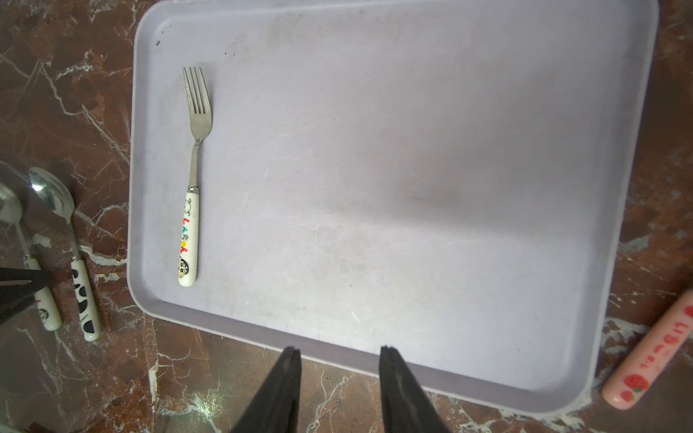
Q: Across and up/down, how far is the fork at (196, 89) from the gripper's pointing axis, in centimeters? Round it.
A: 13 centimeters left / 9 centimeters up
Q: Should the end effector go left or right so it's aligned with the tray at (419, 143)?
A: right
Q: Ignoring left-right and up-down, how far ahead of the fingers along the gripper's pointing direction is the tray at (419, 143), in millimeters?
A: 124 millimeters
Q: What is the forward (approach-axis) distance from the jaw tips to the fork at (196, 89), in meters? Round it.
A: 0.18 meters
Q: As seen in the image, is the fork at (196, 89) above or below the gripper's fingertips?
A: above
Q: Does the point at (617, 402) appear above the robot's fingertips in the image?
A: no
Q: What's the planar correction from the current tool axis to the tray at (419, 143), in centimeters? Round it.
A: 6 centimeters right / 5 centimeters up
